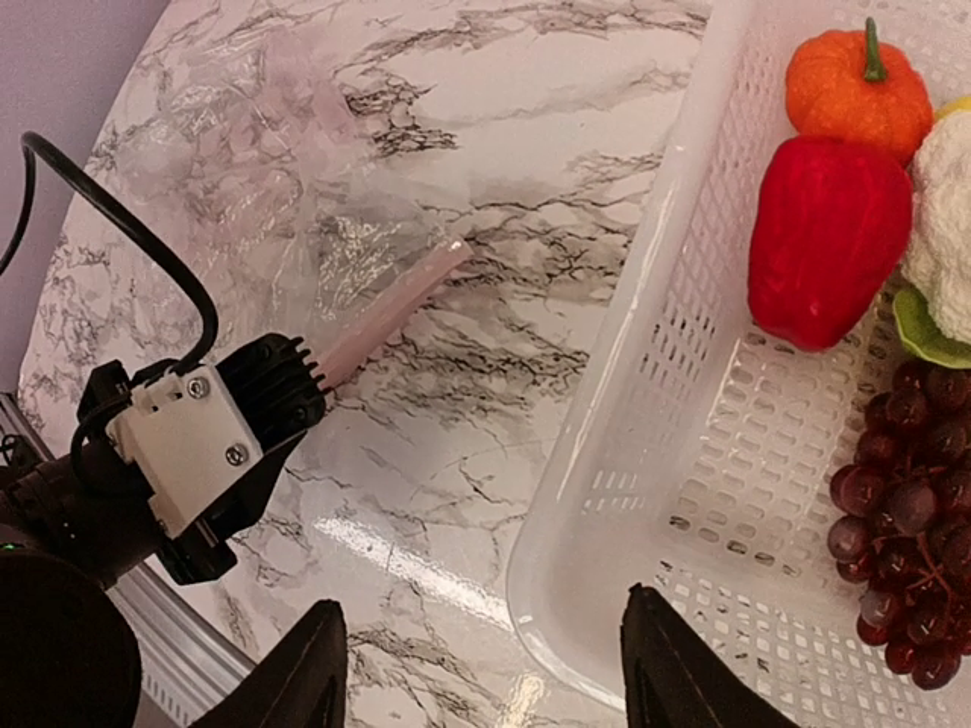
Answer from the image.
How far to go forward till I'm level with the red pepper? I need it in cm.
Answer: Approximately 10.9 centimeters.
How far to go forward till I'm level with the white basket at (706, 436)? I need it in cm.
Answer: Approximately 13.2 centimeters.
Is the red pepper to your left, gripper-wise?
Answer: No
Which side would I find the white basket on relative to my fingers, left or right?
Answer: Hmm, right.
